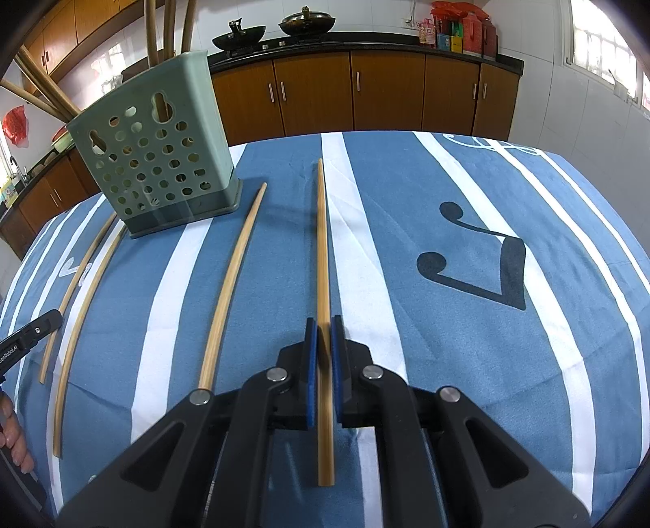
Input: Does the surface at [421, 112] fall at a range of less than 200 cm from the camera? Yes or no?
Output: yes
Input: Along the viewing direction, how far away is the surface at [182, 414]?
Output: It's 5.1 cm away.
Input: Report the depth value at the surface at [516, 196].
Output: Around 20.3 cm.
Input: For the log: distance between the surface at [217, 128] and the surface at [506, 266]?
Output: Estimated: 25.1 cm.
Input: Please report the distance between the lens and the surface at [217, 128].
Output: Approximately 17.3 cm.
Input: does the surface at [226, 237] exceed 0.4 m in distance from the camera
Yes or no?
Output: no
